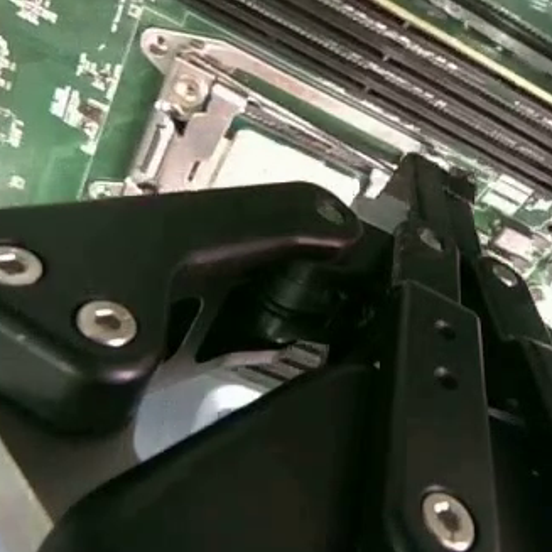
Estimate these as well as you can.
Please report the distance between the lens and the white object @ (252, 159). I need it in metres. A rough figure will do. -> 0.19 m.
